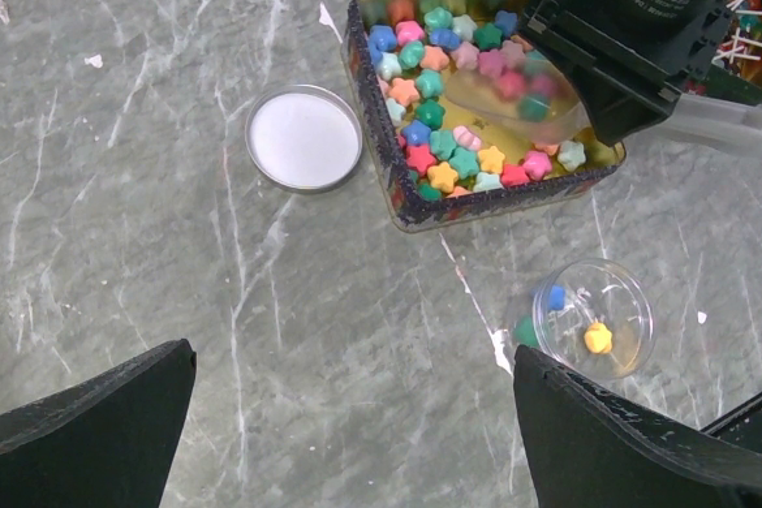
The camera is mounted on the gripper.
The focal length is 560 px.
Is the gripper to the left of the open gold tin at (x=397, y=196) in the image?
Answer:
Yes
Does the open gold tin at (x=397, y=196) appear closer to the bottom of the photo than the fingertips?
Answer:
No
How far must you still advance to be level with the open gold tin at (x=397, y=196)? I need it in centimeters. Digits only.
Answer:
21.8
